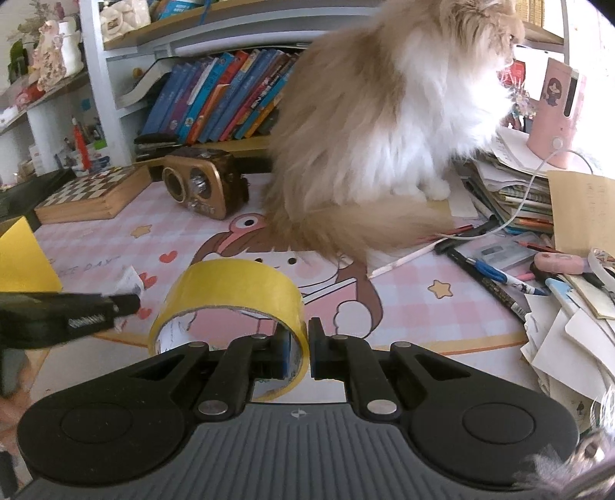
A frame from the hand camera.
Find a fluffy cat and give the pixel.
(x=384, y=127)

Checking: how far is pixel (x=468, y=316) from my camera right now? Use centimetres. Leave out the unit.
22.3

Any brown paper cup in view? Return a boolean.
False

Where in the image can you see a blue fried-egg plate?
No blue fried-egg plate visible

